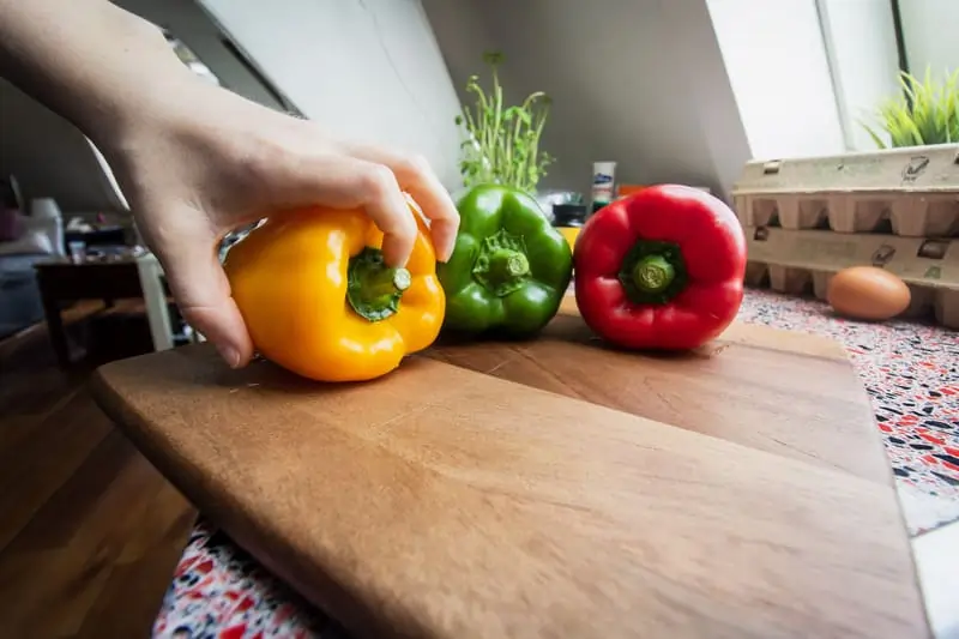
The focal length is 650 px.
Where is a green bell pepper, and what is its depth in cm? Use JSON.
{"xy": [504, 265], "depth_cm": 35.1}
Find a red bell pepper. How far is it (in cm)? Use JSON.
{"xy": [661, 269], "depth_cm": 33.5}
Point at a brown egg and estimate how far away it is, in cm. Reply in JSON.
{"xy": [867, 294], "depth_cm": 39.9}
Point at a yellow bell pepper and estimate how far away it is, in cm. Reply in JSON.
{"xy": [335, 295], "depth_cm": 27.5}
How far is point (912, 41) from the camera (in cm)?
53.2
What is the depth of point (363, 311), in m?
0.297
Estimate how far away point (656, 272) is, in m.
0.335
